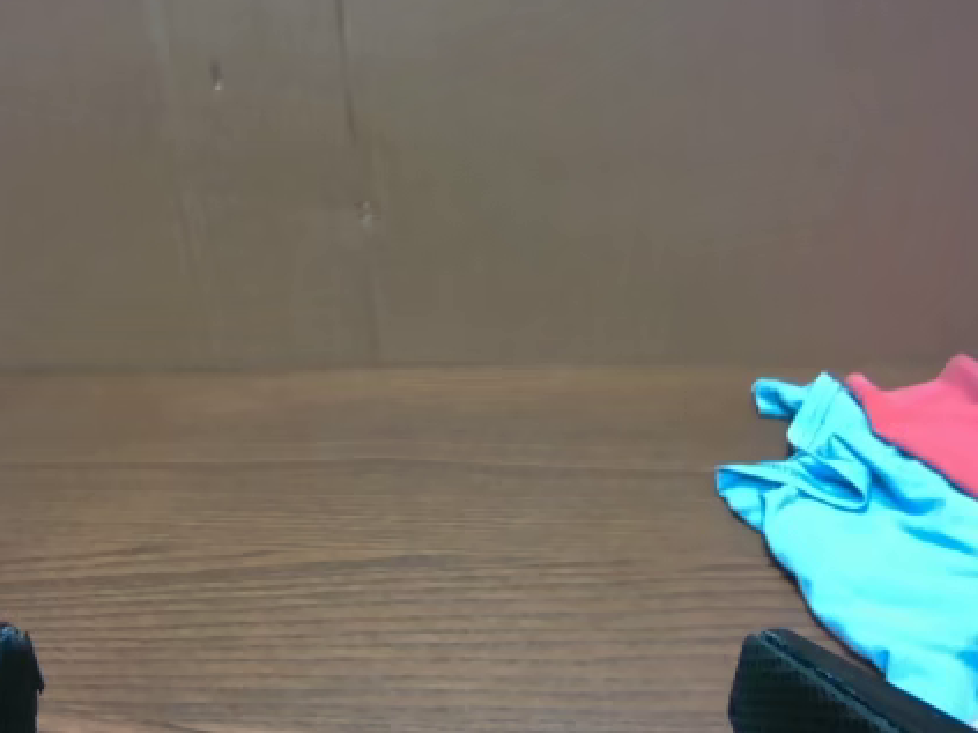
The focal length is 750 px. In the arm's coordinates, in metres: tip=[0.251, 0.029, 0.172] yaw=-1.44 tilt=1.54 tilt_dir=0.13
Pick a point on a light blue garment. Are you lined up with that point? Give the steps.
Light blue garment: at (916, 572)
Spot straight below the gripper: below the image
Error right in the image ≈ 0.239 m
Error up in the image ≈ 0.211 m
Image right, in the arm's axes = (cos(yaw), sin(yaw)) = (cos(-1.44), sin(-1.44)) = (0.130, -0.991)
Image up, in the arm's axes = (-sin(yaw), cos(yaw)) = (0.991, 0.130)
Move = error right * image right + error up * image up = 0.239 * (0.130, -0.991) + 0.211 * (0.991, 0.130) = (0.240, -0.209) m
Goal = tip + move = (0.251, 0.029) + (0.240, -0.209) = (0.491, -0.180) m
Length of the move = sqrt(0.240^2 + (-0.209)^2) = 0.318 m
Lined up (within 0.02 m)? 0.318 >= 0.02, so no
